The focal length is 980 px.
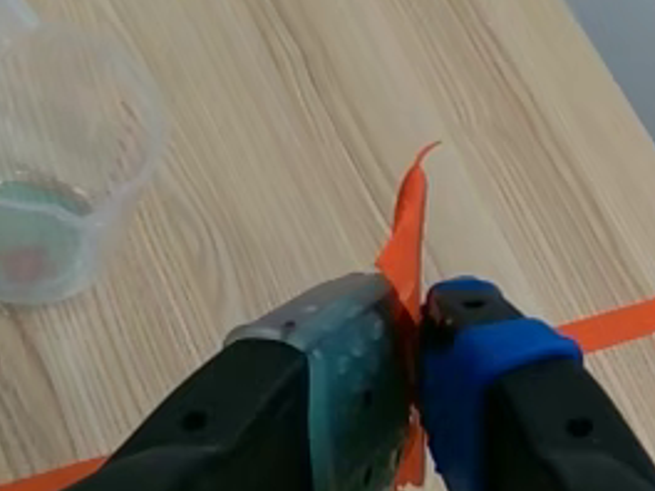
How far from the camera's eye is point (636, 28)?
3.412 feet

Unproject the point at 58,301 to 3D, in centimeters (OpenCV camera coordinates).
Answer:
(-11.2, 2.4, 43.8)

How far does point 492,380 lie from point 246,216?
39.9 centimetres

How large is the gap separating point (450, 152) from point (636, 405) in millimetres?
178

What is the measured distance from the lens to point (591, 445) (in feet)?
0.281

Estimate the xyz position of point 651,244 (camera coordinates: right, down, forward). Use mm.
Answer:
(195, -1, 568)

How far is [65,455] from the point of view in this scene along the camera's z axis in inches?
15.96

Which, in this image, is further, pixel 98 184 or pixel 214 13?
pixel 214 13

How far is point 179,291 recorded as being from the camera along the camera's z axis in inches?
18.14

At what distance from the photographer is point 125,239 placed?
469 millimetres

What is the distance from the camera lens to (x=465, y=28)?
0.624 m

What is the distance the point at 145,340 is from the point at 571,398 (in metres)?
0.364

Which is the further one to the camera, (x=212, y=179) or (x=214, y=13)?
(x=214, y=13)

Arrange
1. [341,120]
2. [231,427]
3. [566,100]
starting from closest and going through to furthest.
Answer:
1. [231,427]
2. [341,120]
3. [566,100]

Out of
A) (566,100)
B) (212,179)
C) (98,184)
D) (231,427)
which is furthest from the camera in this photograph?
(566,100)

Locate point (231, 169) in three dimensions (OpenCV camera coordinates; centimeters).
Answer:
(-4.6, -3.7, 50.8)

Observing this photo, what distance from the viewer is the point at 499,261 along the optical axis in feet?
1.726

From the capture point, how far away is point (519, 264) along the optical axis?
0.528 meters

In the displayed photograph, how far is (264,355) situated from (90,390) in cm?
33.6

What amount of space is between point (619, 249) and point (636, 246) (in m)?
0.014

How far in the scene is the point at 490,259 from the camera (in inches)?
20.65

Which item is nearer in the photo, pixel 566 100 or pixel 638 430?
pixel 638 430

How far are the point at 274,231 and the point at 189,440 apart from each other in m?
0.407
